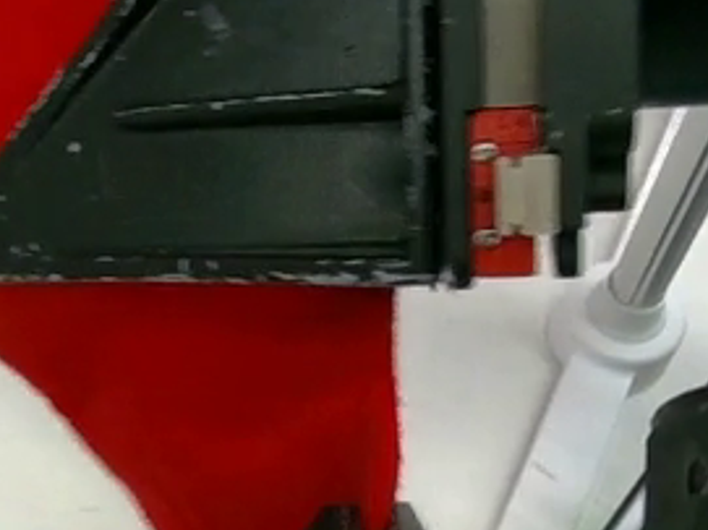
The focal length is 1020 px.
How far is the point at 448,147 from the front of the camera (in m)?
0.124

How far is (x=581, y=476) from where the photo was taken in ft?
1.399

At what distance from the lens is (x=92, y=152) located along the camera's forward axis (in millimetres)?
154

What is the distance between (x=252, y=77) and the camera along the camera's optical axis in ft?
0.482

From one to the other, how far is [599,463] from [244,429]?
299 mm

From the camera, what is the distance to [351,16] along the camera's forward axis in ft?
0.468

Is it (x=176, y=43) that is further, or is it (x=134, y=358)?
(x=134, y=358)

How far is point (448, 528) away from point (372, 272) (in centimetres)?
30.6

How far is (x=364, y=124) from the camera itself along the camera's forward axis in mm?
144

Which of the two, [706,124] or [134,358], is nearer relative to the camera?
[134,358]

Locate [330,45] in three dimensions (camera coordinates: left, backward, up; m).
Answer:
(0.003, -0.144, 0.029)

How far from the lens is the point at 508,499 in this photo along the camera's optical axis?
1.421 ft

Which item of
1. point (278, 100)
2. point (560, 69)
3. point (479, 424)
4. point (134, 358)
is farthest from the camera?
point (479, 424)

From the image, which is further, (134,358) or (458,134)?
(134,358)

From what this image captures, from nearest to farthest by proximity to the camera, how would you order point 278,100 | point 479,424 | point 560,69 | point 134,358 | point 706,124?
point 560,69, point 278,100, point 134,358, point 706,124, point 479,424

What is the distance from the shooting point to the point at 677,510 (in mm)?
305

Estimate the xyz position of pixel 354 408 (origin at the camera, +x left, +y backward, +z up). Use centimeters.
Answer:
(0.0, -15.4, -2.2)

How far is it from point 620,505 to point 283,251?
0.332m

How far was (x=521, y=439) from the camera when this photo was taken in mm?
451

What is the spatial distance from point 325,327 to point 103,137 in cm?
4.4

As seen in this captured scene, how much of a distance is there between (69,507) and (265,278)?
30.3 cm

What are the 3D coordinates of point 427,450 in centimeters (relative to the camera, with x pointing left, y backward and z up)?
(-3.2, -44.4, -8.2)
